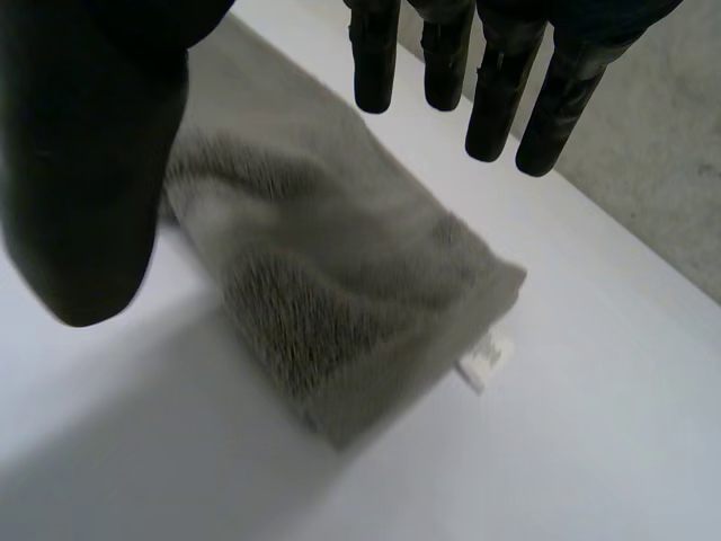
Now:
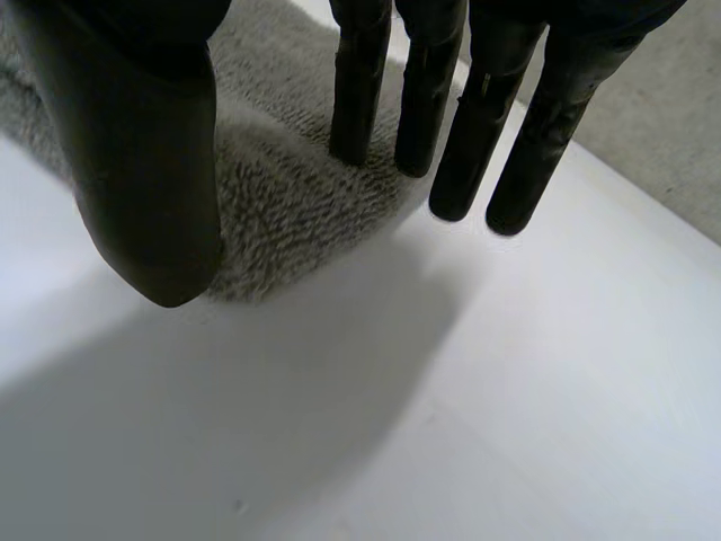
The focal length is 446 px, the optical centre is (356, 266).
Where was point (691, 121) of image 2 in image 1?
[654, 150]
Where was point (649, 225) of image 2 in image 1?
[607, 249]
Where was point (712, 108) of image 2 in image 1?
[674, 140]
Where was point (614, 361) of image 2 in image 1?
[544, 381]
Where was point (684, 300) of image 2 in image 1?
[626, 324]
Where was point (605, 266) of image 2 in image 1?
[551, 290]
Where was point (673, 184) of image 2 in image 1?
[636, 208]
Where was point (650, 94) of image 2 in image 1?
[618, 122]
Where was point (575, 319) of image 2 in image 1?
[511, 341]
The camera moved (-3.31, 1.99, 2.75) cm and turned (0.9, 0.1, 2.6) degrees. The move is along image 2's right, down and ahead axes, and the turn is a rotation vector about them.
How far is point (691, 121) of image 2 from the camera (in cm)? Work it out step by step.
In image 1: (654, 150)
Lens distortion: small
Corrected for the turn = (654, 150) rotated by (-0.9, -0.1, -2.6) degrees = (646, 144)
Parallax in x = 646 - 691 = -45 px
Pixels from centre = 646 - 356 = 290 px
Depth = (focal length * move right - pixels from centre * move ahead) / parallax = (446 * (-3.31) - 290 * 2.75) / (-45) = (-1476.26 - 797.5) / (-45) = -2273.76 / (-45) = 50.5 cm
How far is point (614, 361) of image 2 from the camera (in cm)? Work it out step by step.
In image 1: (544, 381)
Lens distortion: small
Corrected for the turn = (544, 381) rotated by (-0.9, -0.1, -2.6) degrees = (549, 380)
Parallax in x = 549 - 614 = -65 px
Pixels from centre = 549 - 356 = 193 px
Depth = (focal length * move right - pixels from centre * move ahead) / parallax = (446 * (-3.31) - 193 * 2.75) / (-65) = (-1476.26 - 530.75) / (-65) = -2007.01 / (-65) = 30.9 cm
